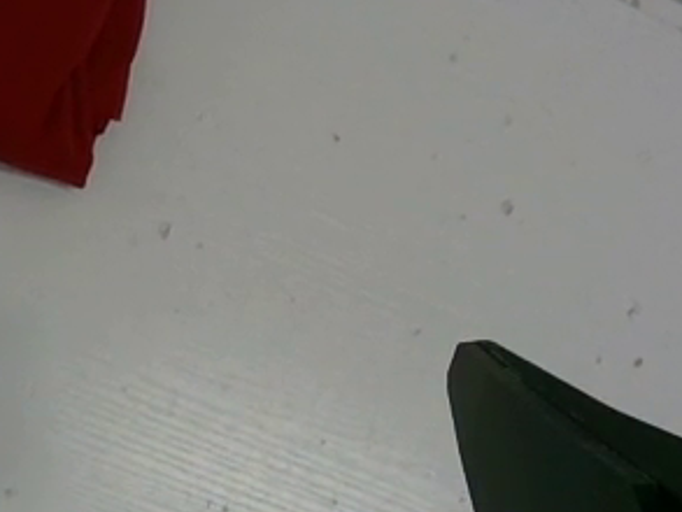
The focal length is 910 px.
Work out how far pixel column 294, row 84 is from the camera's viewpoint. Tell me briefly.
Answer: Measured from the camera, pixel column 294, row 84 is 44.2 centimetres away.
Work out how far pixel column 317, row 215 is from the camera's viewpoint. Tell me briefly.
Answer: Measured from the camera, pixel column 317, row 215 is 43.7 centimetres away.
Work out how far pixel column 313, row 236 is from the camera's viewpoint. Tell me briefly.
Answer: Measured from the camera, pixel column 313, row 236 is 43.4 centimetres away.
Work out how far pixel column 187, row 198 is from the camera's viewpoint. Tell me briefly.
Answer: Measured from the camera, pixel column 187, row 198 is 41.2 centimetres away.
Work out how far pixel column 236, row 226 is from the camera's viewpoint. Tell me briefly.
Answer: Measured from the camera, pixel column 236, row 226 is 42.0 centimetres away.
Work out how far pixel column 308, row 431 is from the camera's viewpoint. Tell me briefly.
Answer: Measured from the camera, pixel column 308, row 431 is 41.9 centimetres away.
